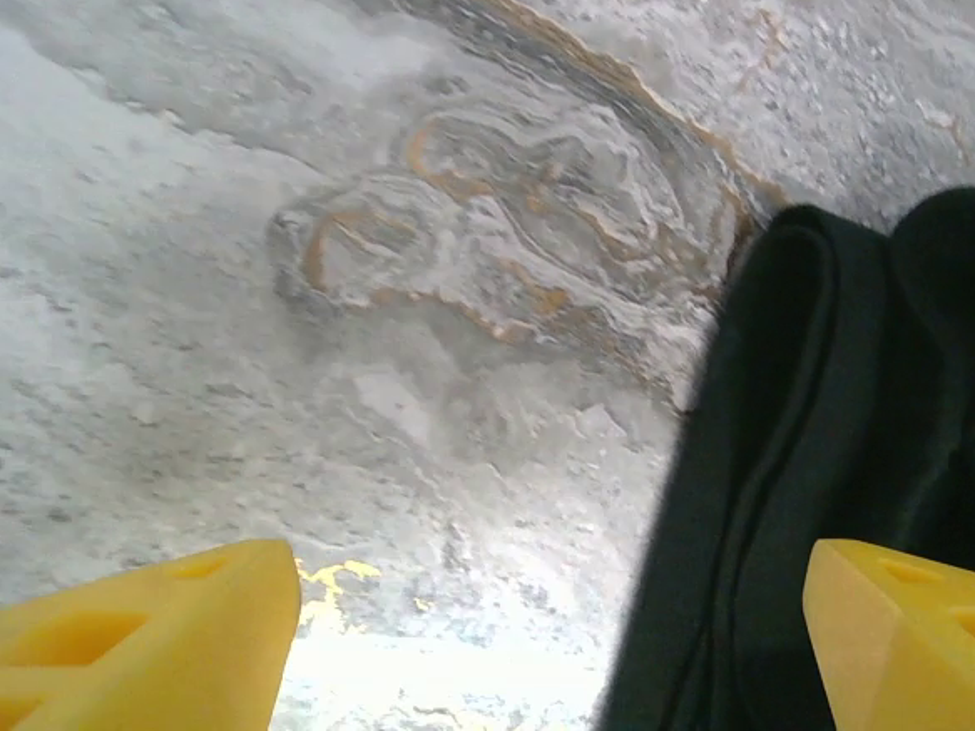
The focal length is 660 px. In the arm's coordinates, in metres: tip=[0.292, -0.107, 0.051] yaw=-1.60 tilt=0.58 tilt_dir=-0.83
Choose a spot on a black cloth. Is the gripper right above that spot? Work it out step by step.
Black cloth: at (880, 403)
Spot straight below the gripper: (469, 502)
Error right in the picture: about 0.095 m
Error up in the picture: about 0.015 m
Picture right, in the arm's axes = (cos(yaw), sin(yaw)) = (cos(-1.60), sin(-1.60)) = (-0.029, -1.000)
Picture up, in the arm's axes = (-sin(yaw), cos(yaw)) = (1.000, -0.029)
Move = error right * picture right + error up * picture up = 0.095 * (-0.029, -1.000) + 0.015 * (1.000, -0.029) = (0.012, -0.095) m
Target = tip + move = (0.292, -0.107) + (0.012, -0.095) = (0.304, -0.202) m
Length of the move = sqrt(0.012^2 + (-0.095)^2) = 0.096 m
Lined up (within 0.02 m)? 0.096 >= 0.02, so no
